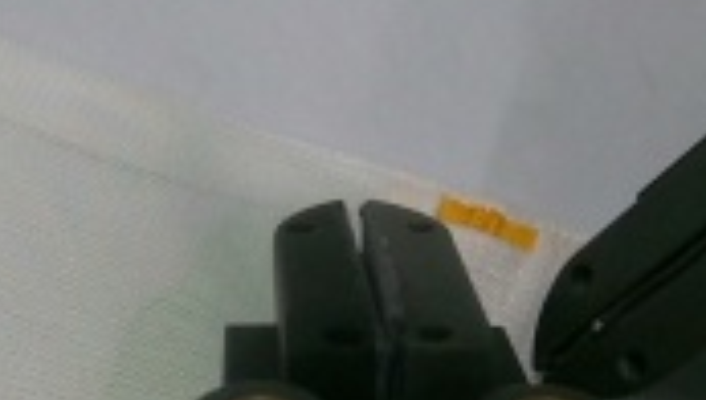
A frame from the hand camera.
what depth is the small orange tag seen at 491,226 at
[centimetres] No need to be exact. 12 centimetres
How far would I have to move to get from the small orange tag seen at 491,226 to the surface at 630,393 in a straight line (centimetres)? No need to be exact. 3 centimetres
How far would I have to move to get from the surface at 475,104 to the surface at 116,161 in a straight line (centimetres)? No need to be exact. 5 centimetres
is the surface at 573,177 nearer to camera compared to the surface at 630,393 nope
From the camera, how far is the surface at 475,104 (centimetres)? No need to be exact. 13 centimetres
